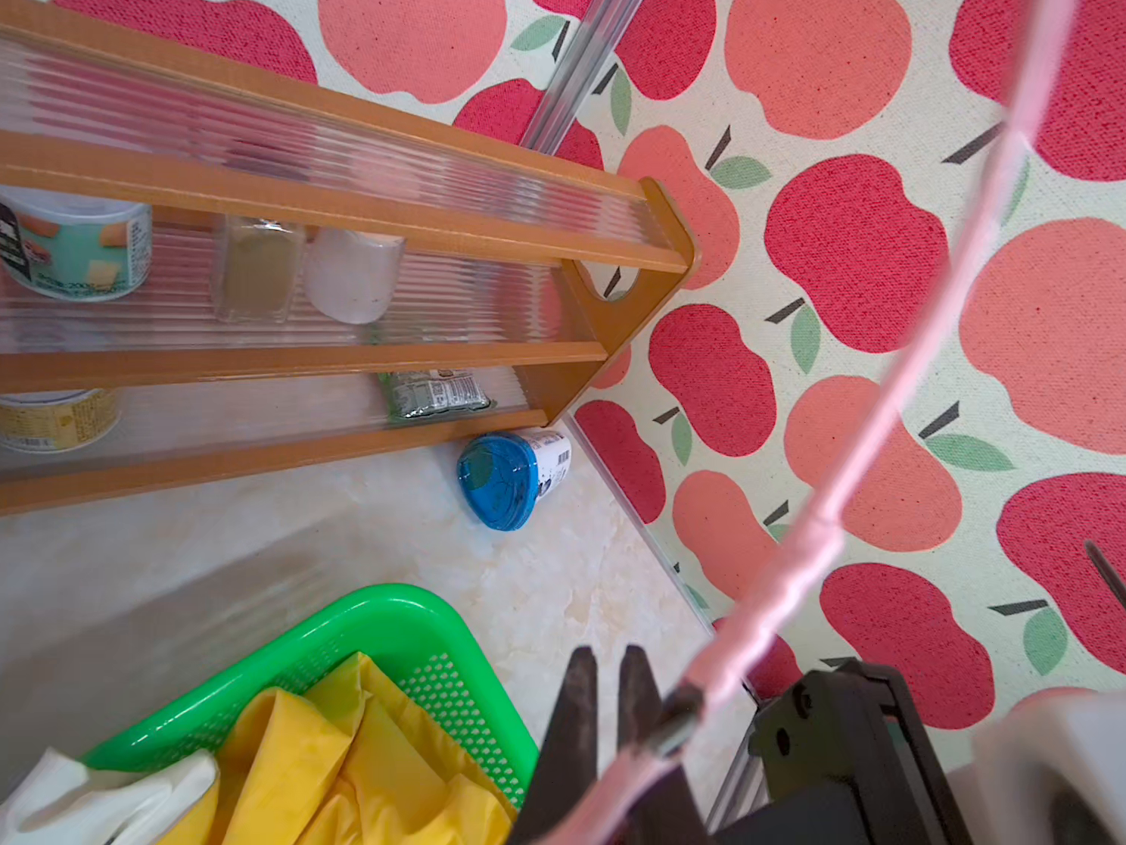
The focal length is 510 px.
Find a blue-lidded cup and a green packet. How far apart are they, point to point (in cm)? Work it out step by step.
Blue-lidded cup: at (510, 465), depth ≈ 51.6 cm
Green packet: at (434, 393), depth ≈ 54.5 cm
Gap across the image ≈ 11.0 cm
Depth gap = 54.5 − 51.6 = 2.9 cm
Total distance = √(gap across the image² + depth gap²) = √(11.0² + 2.9²) = 11.4 cm
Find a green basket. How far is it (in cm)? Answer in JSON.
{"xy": [394, 623], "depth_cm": 37.3}
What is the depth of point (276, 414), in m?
0.476
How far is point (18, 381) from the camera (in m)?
0.259
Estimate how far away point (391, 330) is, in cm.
41.6
